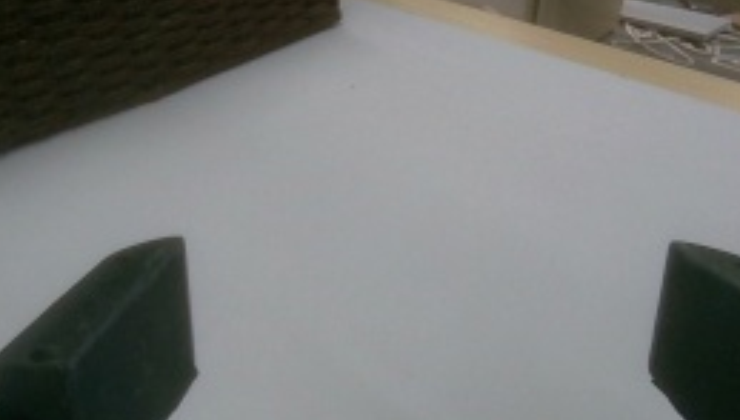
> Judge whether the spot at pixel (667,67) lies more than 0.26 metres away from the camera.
yes
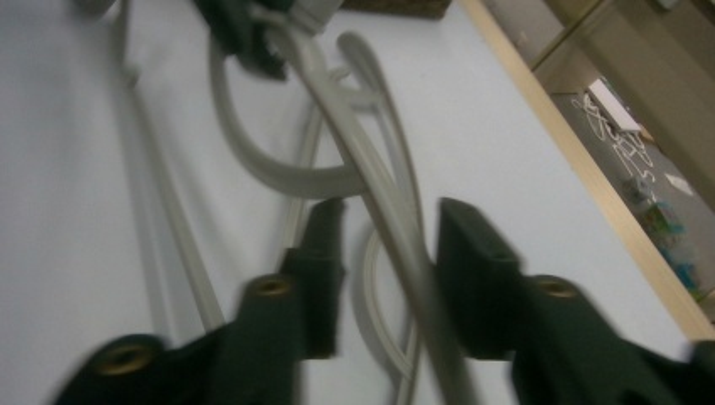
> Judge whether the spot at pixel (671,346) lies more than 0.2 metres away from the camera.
yes
